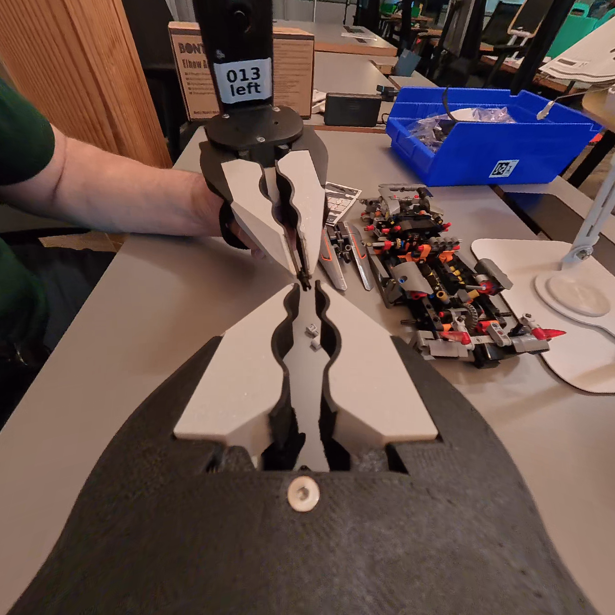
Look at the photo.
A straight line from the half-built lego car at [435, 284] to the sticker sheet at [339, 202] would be 21.6 centimetres long.
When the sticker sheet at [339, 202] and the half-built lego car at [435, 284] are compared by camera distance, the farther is the sticker sheet.
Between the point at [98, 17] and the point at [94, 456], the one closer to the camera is the point at [94, 456].
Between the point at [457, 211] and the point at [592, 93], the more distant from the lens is the point at [457, 211].
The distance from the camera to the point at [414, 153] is 48.6 centimetres.
